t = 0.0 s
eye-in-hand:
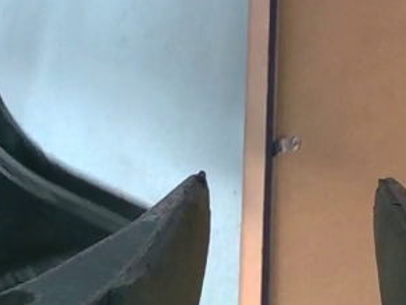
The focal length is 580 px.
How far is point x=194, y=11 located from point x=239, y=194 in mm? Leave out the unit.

129

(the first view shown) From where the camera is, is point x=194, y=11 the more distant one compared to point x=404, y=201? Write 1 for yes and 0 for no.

1

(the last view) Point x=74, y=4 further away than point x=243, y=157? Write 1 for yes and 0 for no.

1

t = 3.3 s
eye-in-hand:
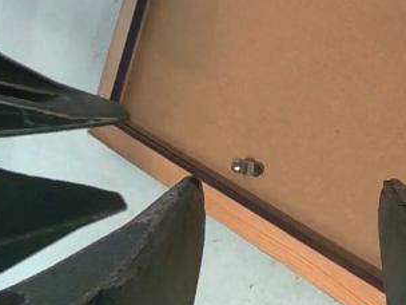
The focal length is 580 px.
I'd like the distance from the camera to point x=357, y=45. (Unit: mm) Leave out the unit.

272

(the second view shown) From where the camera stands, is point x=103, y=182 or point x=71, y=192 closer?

point x=71, y=192

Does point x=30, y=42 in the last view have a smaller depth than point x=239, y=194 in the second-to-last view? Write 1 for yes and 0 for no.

0

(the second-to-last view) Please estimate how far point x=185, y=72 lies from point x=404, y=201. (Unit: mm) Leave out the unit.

282

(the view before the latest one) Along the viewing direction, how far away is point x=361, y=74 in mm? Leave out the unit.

297

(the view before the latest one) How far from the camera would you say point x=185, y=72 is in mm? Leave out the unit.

388

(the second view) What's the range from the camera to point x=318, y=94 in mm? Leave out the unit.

288

